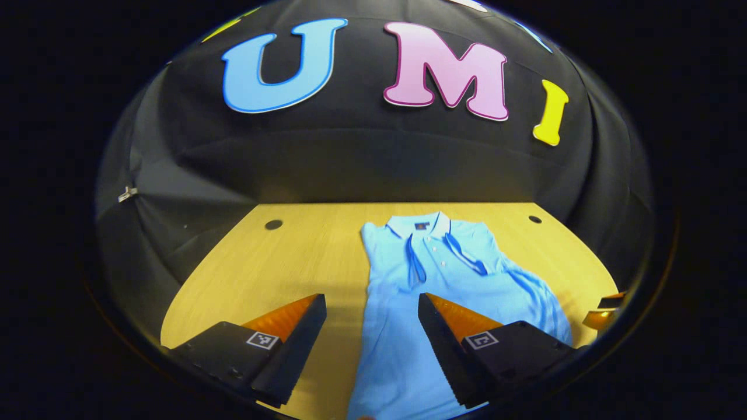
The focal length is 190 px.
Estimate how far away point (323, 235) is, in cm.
42.1
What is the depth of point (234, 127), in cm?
32.7
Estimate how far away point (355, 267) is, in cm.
33.2
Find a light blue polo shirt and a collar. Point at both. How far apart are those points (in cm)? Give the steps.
Light blue polo shirt: pixel (436, 255), depth ≈ 35.4 cm
Collar: pixel (400, 223), depth ≈ 45.9 cm
Offset across the image ≈ 9.1 cm
Depth offset = 45.9 - 35.4 = 10.5 cm
Total distance = √(offset across the image² + depth offset²) = √(9.1² + 10.5²) = 13.9 cm
